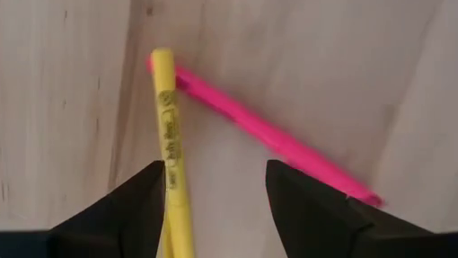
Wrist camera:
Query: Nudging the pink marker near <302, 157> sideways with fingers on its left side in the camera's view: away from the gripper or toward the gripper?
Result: Away from the gripper
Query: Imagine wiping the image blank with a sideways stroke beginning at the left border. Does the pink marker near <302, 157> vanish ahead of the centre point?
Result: No
